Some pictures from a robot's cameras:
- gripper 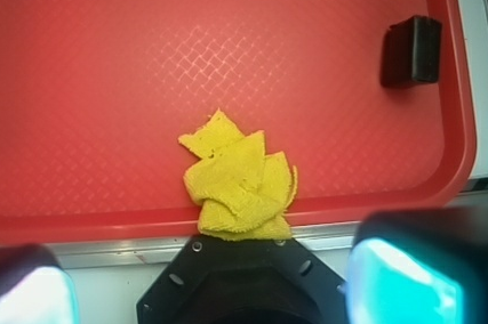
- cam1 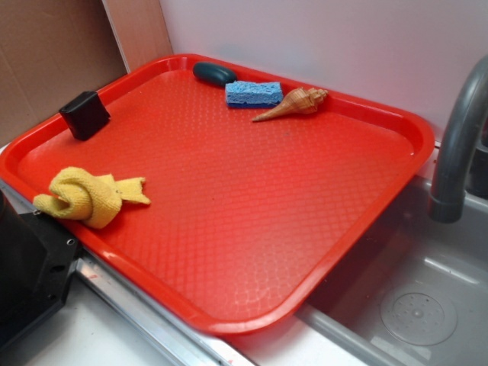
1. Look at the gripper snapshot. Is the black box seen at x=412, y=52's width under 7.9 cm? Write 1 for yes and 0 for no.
1
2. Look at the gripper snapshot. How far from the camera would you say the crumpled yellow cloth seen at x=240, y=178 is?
25.8 cm.
